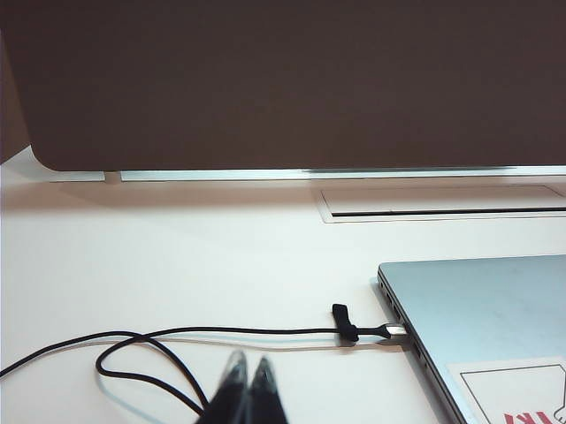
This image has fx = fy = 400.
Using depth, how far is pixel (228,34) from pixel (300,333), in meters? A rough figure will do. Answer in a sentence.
Going straight from pixel (228,34) to pixel (300,333) covers 0.39 m.
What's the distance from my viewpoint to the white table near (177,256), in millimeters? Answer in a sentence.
From where the picture was taken, the white table near (177,256) is about 437 mm away.
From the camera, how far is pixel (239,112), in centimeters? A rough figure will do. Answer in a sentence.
The z-distance from the camera to pixel (239,112) is 58 cm.
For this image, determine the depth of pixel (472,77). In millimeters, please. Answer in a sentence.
The camera is separated from pixel (472,77) by 589 mm.
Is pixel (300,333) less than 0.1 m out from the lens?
No.
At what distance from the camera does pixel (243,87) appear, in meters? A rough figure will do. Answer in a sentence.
From where the picture was taken, pixel (243,87) is about 0.56 m away.
